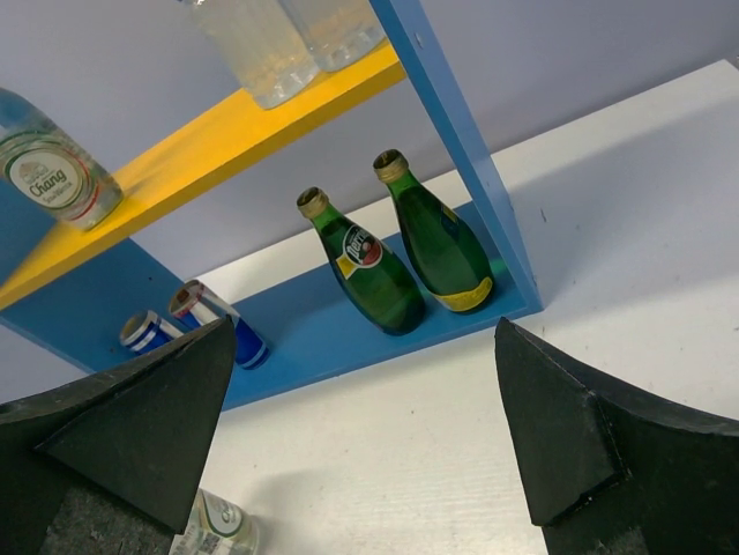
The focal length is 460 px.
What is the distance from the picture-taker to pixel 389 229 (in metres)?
0.67

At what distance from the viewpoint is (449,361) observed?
461mm

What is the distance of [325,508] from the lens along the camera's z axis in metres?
0.42

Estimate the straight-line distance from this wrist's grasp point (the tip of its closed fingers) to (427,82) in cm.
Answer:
20.3

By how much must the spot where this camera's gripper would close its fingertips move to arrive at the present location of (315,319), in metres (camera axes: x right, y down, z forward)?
(-0.079, 0.042, 0.455)

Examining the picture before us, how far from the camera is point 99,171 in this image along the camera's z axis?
0.43 metres

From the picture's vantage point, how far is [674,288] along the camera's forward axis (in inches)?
15.22

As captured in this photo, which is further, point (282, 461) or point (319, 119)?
point (282, 461)

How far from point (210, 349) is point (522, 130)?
621 millimetres

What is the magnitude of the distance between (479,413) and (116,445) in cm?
36.3

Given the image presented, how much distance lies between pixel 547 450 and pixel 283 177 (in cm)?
71.4

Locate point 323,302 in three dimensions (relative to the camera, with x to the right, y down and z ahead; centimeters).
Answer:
(-7.5, 3.8, 62.1)

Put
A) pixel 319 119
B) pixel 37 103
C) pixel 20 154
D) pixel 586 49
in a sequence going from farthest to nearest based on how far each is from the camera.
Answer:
pixel 37 103, pixel 586 49, pixel 20 154, pixel 319 119

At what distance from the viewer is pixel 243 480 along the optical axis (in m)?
0.50

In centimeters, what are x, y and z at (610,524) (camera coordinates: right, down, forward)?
(3.8, 4.1, 7.4)

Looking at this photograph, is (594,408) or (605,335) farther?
(605,335)

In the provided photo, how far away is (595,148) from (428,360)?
335 mm

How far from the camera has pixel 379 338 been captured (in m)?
0.52

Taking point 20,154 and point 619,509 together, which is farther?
point 20,154

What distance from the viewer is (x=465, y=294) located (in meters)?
0.45

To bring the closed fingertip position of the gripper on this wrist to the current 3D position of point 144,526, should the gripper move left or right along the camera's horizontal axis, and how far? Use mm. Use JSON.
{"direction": "left", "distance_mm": 44}

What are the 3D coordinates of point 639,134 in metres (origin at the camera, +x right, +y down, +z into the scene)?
(0.308, -0.165, 0.533)

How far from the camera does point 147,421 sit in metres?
0.10

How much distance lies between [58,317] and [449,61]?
22.68 inches

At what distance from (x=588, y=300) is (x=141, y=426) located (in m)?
0.41

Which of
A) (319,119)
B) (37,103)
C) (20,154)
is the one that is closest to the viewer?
(319,119)

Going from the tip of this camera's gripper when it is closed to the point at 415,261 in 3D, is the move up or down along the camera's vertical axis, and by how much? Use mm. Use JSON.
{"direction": "up", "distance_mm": 30}
